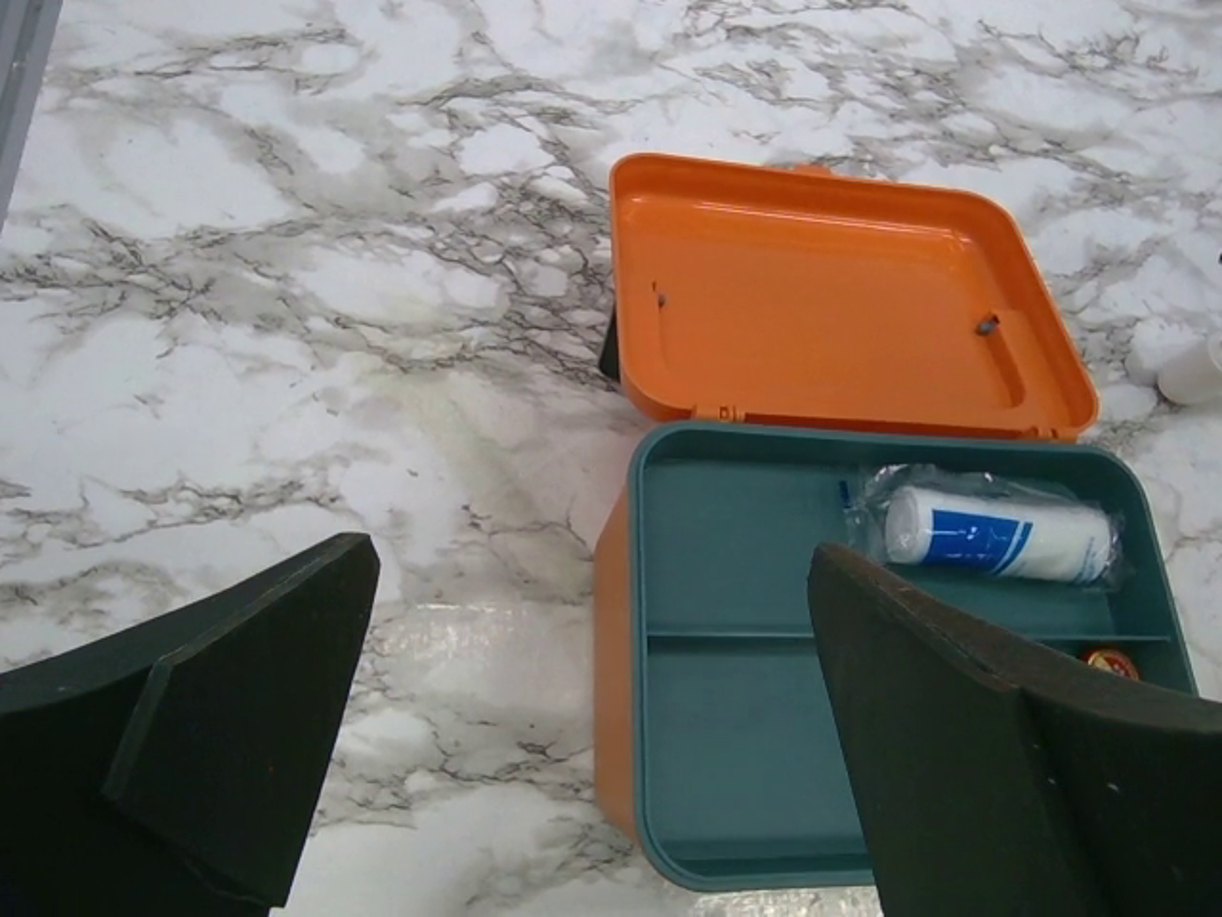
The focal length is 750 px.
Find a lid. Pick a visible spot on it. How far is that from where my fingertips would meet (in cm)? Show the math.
Where the fingertips would meet: at (583, 562), depth: about 14.9 cm
Lid: at (804, 297), depth: about 36.9 cm
Forward = object depth - fingertip depth = 36.9 - 14.9 = 22.0 cm
Right of the fingertips: about 10.0 cm
Down from the fingertips: about -10.3 cm
Distance = sqrt(forward^2 + right^2 + down^2) = sqrt(22.0^2 + 10.0^2 + (-10.3)^2) = 26.3 cm
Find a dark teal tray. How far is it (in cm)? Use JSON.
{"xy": [745, 797], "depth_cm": 26.0}
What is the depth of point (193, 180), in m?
0.426
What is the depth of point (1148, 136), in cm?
57.9
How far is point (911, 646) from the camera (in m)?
0.096
